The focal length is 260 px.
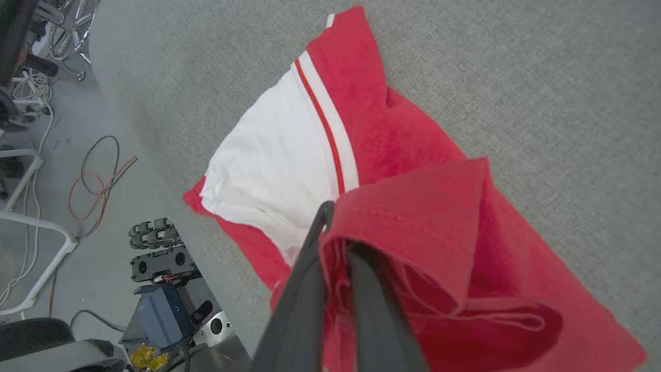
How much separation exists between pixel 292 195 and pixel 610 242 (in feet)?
0.585

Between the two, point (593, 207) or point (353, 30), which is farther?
point (353, 30)

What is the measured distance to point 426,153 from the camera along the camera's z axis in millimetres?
156

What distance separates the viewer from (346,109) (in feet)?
0.568

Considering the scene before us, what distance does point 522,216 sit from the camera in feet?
0.453

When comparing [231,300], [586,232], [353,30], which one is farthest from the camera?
[231,300]

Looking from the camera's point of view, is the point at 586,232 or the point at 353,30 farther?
the point at 353,30

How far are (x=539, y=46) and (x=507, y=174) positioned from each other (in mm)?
78

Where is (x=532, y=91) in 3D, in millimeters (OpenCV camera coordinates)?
(114, -53, 143)

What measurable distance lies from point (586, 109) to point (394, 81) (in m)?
0.106

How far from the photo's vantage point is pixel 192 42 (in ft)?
0.813

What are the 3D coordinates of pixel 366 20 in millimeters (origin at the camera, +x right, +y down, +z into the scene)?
(25, -114, 174)

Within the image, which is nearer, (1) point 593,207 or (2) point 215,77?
(1) point 593,207

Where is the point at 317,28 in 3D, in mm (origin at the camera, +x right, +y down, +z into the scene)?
(-10, -120, 194)

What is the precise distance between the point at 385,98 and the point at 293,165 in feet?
0.251

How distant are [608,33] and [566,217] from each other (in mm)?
107

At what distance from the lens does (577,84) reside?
13.6 cm

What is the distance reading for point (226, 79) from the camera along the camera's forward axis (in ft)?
0.740

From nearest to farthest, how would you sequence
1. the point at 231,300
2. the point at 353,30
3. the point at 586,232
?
1. the point at 586,232
2. the point at 353,30
3. the point at 231,300

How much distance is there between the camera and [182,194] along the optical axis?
0.244 metres

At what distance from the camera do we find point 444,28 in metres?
0.162

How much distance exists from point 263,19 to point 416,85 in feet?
0.477

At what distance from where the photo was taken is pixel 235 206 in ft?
0.636
